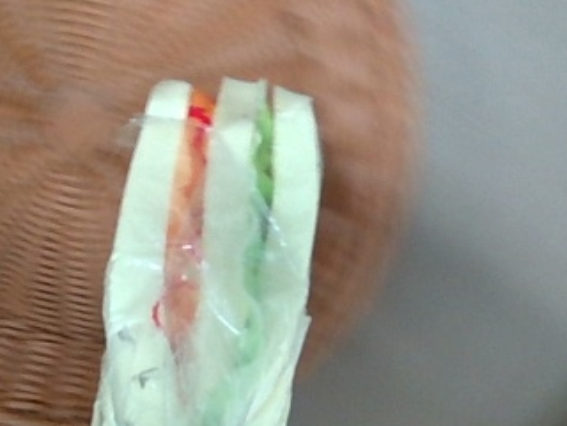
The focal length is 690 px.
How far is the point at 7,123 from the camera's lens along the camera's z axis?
32.9 cm

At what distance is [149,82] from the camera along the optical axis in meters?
0.32

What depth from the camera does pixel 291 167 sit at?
165 mm

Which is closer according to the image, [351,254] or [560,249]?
[351,254]

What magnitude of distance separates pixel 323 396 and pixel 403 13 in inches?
7.41

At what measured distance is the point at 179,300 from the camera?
0.473 ft

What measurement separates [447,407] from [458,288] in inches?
2.46

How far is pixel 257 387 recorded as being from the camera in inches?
5.66

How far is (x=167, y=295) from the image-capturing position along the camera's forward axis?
0.14 m

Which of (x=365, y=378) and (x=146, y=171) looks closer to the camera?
(x=146, y=171)

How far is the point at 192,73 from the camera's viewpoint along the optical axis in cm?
31.6

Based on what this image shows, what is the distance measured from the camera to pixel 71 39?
1.048 feet

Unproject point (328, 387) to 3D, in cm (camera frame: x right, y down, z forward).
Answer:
(2.3, 8.9, 34.8)

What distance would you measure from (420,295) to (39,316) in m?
0.19

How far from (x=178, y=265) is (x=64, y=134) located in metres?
0.20

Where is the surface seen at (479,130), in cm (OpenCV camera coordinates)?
(8.7, -3.7, 31.5)

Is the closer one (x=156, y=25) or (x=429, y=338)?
(x=156, y=25)
